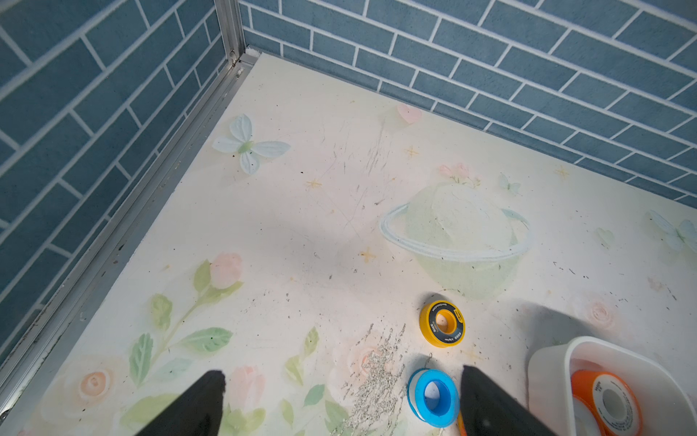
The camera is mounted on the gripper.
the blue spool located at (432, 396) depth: 30 centimetres
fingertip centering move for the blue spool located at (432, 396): Right: 11 centimetres, down: 21 centimetres
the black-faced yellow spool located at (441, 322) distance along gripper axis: 18 centimetres
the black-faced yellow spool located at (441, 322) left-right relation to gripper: Right
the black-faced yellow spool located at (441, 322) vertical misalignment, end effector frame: Down: 16 centimetres
